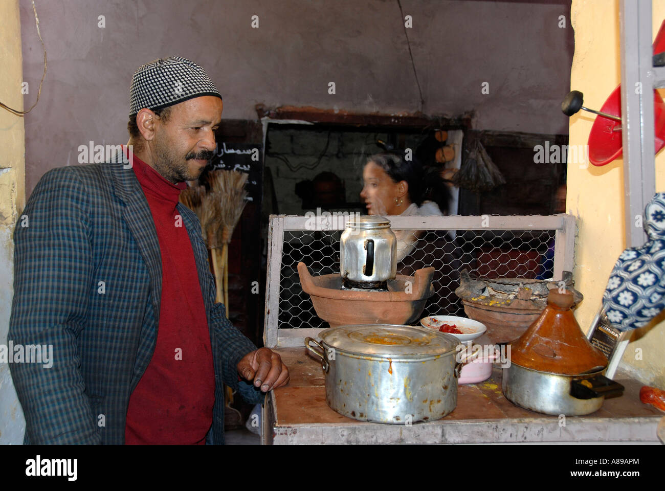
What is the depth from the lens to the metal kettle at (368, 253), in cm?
197.1
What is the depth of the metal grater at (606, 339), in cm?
194.8
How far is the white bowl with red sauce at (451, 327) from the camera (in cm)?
214.3
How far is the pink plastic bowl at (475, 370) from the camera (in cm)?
191.1
